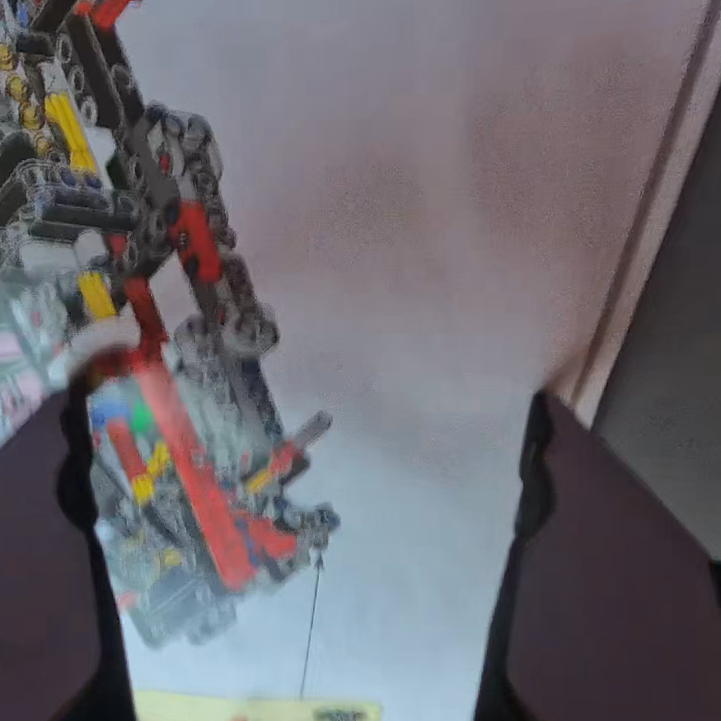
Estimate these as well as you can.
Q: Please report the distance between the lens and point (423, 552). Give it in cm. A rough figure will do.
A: Roughly 16 centimetres
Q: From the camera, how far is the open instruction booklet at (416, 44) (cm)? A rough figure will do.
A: Roughly 12 centimetres
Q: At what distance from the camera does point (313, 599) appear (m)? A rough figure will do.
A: Roughly 0.17 metres
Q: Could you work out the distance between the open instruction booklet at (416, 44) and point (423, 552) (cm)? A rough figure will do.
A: Roughly 11 centimetres
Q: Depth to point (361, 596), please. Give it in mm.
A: Roughly 167 millimetres
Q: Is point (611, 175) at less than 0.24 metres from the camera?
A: Yes
